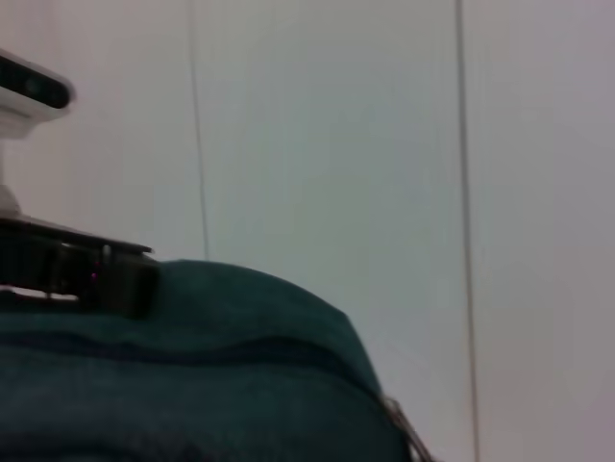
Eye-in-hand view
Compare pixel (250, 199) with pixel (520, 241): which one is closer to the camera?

It looks like pixel (520, 241) is nearer.

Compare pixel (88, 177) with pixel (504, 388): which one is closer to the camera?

It looks like pixel (504, 388) is nearer.

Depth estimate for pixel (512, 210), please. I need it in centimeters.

47.0 cm, roughly.

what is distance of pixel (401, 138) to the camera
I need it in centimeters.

Roughly 53.3 cm.

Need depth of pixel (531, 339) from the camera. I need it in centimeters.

Looks like 46.6 cm.

